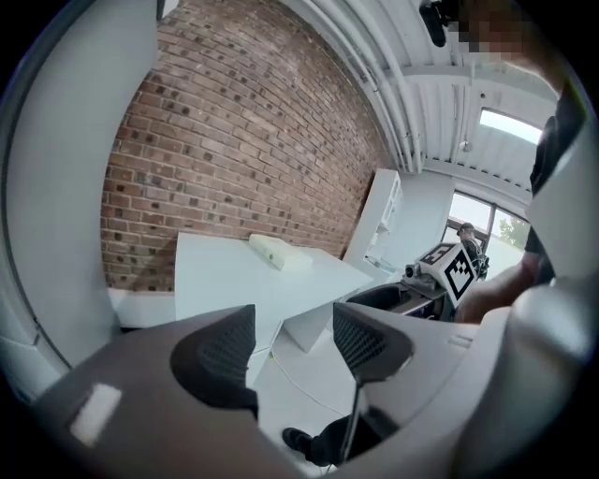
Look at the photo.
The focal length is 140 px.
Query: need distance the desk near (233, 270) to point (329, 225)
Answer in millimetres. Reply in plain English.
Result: The vector from the desk near (233, 270) to point (329, 225) has a length of 1134 millimeters.
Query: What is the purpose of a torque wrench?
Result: A torque wrench is used to tighten a fastener to a specified torque.
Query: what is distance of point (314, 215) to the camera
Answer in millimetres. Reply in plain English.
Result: The camera is separated from point (314, 215) by 1232 millimeters.
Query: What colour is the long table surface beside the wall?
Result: The table surface is white.
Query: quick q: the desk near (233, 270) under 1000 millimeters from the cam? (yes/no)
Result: yes
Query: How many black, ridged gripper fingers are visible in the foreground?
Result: There are two gripper fingers visible.
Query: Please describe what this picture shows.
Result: The picture shows a fisheye view past two dark gripper fingers into a room with a brick wall, white furniture, a black-and-white patterned marker and part of a person at the right.
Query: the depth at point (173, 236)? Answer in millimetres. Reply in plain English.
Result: In this image, the depth of point (173, 236) is roughly 594 millimeters.
